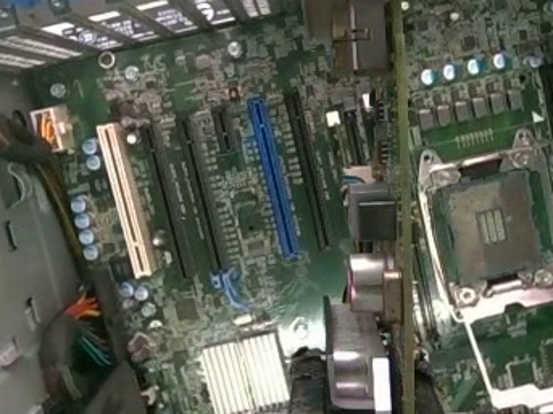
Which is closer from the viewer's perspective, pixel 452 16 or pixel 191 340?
pixel 452 16

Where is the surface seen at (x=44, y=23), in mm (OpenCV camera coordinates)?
(-92, -73, 257)

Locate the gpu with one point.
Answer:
(399, 274)

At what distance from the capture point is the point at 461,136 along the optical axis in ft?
1.152

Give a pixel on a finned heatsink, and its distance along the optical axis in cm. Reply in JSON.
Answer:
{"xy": [242, 372], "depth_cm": 37.1}

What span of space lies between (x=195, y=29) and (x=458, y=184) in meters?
0.168

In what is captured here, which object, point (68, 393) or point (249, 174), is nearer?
point (68, 393)

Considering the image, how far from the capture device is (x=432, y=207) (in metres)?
0.358

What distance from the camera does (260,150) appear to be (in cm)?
34.8

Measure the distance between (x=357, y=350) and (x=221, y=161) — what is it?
24.2 cm

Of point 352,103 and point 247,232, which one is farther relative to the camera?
point 247,232

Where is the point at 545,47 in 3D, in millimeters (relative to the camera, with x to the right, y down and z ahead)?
(151, -90, 342)

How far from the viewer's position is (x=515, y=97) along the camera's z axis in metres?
0.341

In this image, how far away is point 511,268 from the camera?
35.8 cm

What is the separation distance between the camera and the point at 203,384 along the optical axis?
377 millimetres

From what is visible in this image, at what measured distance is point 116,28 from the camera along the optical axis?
294mm

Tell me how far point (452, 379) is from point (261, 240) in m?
0.138

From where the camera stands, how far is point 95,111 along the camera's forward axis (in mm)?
359

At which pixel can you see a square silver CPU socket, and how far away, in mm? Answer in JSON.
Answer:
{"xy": [490, 223], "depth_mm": 357}

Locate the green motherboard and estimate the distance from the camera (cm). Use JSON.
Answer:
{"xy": [186, 95], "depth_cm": 35.6}
